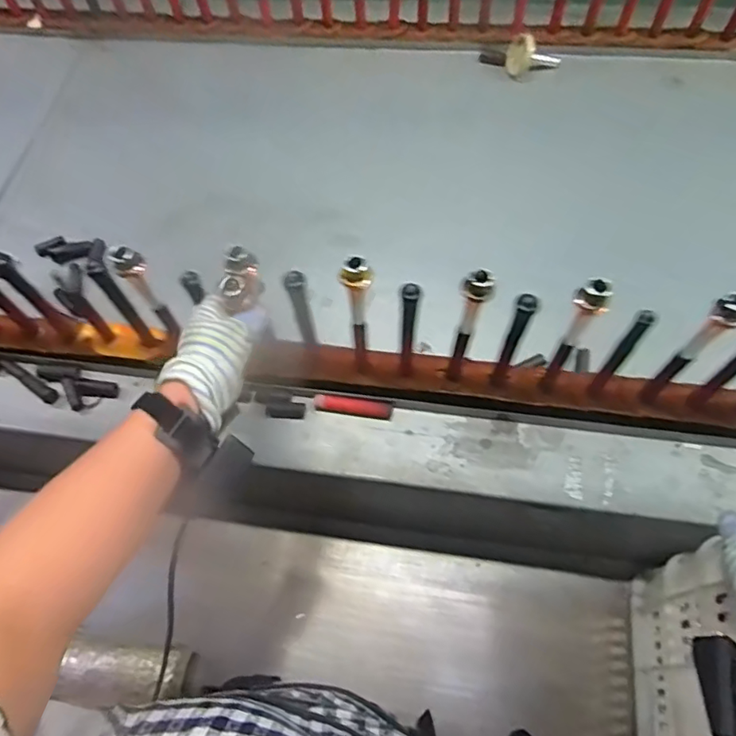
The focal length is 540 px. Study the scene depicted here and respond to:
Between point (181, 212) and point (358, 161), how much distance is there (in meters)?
0.266

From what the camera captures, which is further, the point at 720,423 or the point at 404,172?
the point at 404,172

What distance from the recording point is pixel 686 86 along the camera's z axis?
0.911m

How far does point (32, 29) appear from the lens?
1.034 m

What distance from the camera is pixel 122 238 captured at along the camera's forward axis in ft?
2.558

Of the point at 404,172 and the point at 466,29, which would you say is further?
the point at 466,29

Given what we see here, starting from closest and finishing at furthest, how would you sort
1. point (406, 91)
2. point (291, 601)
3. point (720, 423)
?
point (720, 423)
point (291, 601)
point (406, 91)

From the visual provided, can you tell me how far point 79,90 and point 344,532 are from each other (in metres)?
0.851

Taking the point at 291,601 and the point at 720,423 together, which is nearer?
the point at 720,423

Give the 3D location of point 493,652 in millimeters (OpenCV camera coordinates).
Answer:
(160, 366, 675)

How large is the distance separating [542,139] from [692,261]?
29.1 cm

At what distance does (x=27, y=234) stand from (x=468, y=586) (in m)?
0.805

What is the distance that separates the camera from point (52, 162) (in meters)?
0.864

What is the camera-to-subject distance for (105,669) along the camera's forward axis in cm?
61.8

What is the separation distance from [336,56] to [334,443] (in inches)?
23.66

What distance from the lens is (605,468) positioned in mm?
596

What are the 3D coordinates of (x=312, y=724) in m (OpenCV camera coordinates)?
(-0.034, 0.218, 0.316)

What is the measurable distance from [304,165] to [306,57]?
17.2 centimetres

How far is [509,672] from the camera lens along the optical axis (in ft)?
2.192

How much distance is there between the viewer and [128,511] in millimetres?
395

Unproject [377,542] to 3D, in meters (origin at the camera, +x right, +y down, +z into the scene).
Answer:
(0.012, 0.236, 0.716)

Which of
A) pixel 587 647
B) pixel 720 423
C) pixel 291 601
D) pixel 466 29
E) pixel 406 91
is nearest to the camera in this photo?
pixel 720 423

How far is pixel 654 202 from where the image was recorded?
30.37 inches
